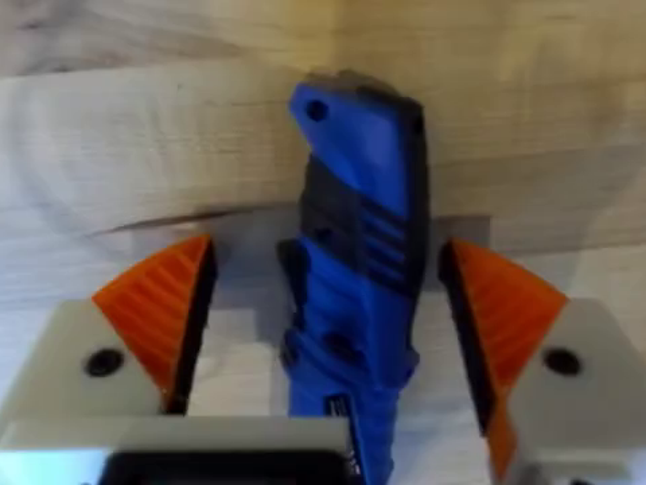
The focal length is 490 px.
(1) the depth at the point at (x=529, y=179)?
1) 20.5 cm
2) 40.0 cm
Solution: 1
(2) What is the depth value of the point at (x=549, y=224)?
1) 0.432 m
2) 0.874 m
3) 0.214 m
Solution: 3
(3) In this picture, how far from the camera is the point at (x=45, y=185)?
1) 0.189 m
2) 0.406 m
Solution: 1
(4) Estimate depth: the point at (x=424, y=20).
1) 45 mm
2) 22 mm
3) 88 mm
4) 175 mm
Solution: 4
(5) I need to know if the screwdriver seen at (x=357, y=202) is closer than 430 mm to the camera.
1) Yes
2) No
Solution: 1
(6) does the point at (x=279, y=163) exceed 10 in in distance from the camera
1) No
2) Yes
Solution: 1
